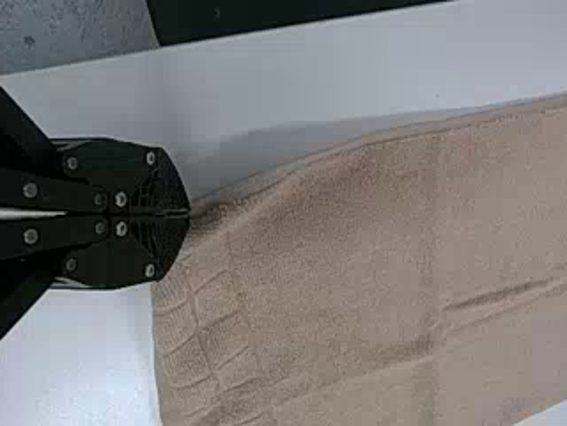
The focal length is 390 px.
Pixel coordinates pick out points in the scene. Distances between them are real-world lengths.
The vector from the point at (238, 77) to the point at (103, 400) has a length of 21.1 cm.
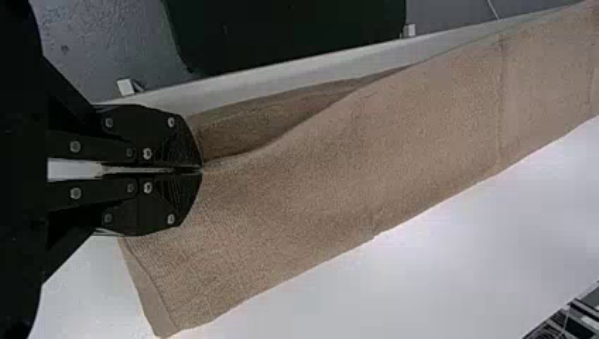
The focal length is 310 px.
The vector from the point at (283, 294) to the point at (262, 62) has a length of 53.8 cm.
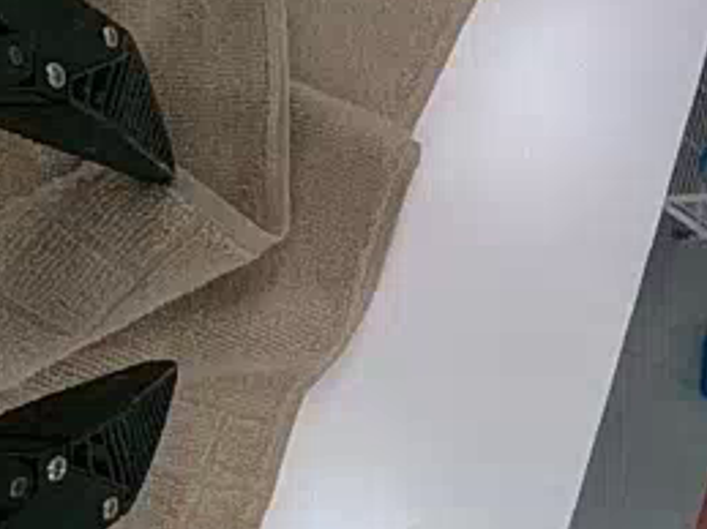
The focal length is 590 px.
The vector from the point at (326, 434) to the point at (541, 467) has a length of 14.5 cm.
